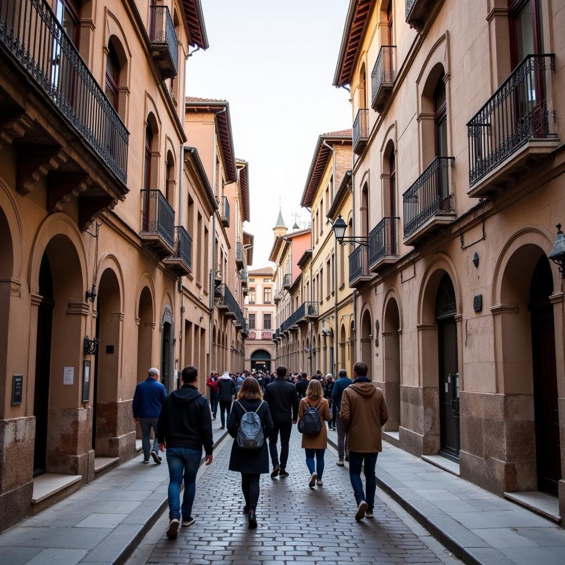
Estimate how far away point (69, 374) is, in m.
9.453
